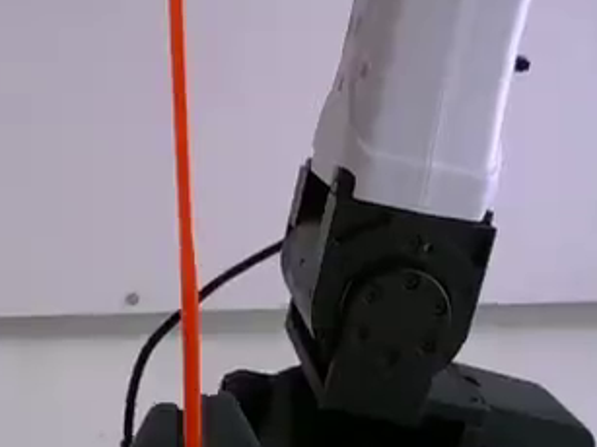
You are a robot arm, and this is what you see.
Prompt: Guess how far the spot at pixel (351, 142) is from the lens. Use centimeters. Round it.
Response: 27 centimeters.

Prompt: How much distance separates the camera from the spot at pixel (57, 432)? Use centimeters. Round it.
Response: 75 centimeters.

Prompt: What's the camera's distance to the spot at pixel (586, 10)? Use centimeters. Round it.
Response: 84 centimeters.

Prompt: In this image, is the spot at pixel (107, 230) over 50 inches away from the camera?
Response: No.

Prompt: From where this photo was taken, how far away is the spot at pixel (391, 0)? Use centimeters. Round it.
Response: 26 centimeters.

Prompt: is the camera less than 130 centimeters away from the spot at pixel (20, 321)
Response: Yes.

